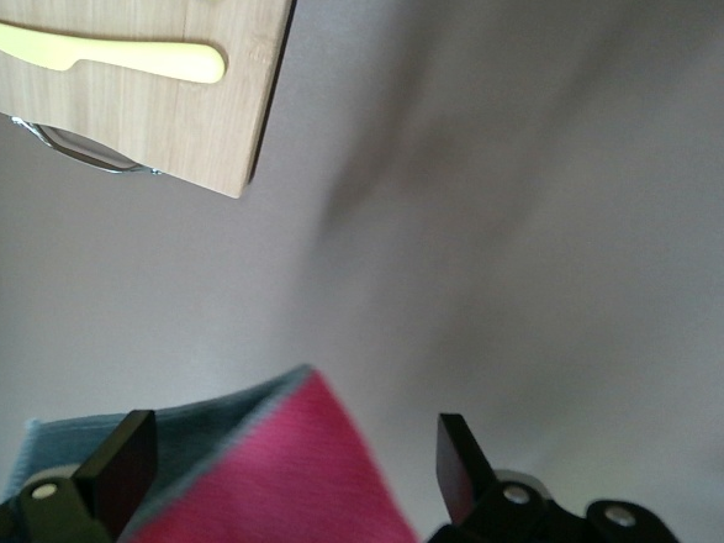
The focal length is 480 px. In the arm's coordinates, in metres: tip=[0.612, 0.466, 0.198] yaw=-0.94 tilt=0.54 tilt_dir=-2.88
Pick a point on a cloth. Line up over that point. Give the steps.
Cloth: pixel (268, 463)
Where the gripper would land: (373, 171)
Gap right in the picture ≈ -0.009 m
Gap up in the picture ≈ -0.011 m
Picture right, in the arm's axes = (cos(yaw), sin(yaw)) = (cos(-0.94), sin(-0.94)) = (0.590, -0.808)
Picture up, in the arm's axes = (-sin(yaw), cos(yaw)) = (0.808, 0.590)
Move = gap right * picture right + gap up * picture up = -0.009 * (0.590, -0.808) + (-0.011) * (0.808, 0.590) = (-0.014, 0.001) m
New position = tip + move = (0.612, 0.466) + (-0.014, 0.001) = (0.598, 0.467) m
Length of the move = sqrt((-0.014)^2 + 0.001^2) = 0.014 m
Lined up before moving (within 0.02 m)? 0.014 < 0.02, so yes
